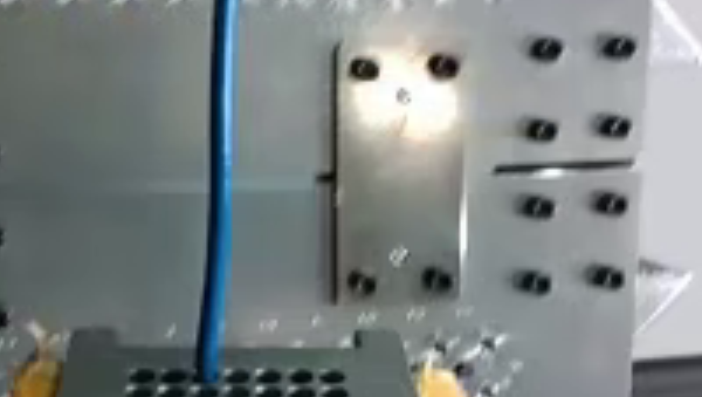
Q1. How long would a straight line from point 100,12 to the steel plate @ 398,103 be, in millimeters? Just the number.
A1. 115

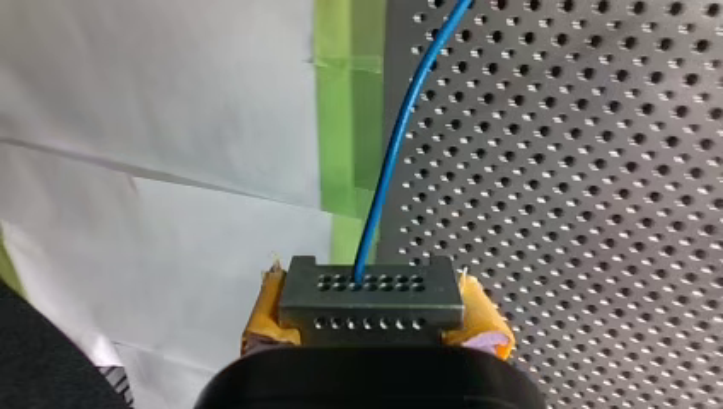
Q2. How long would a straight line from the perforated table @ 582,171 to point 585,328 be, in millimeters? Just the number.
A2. 139

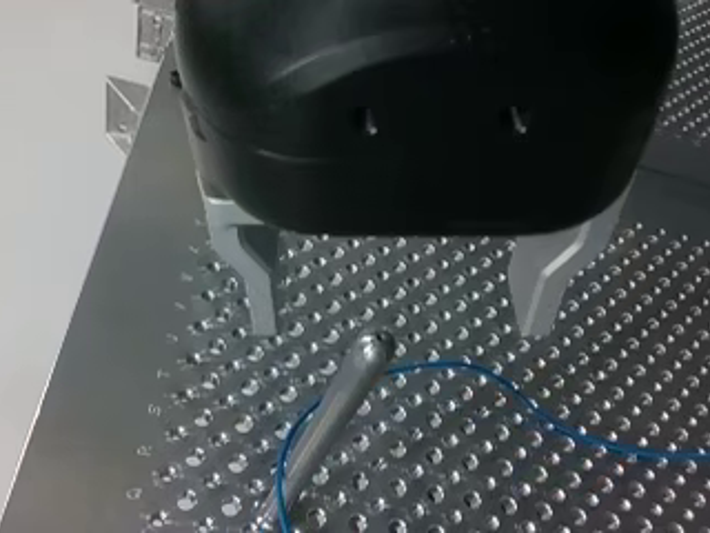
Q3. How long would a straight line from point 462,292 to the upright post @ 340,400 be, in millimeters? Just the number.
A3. 228

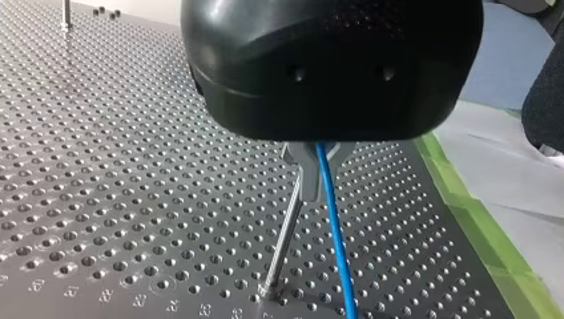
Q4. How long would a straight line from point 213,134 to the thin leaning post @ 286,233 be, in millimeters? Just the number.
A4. 232

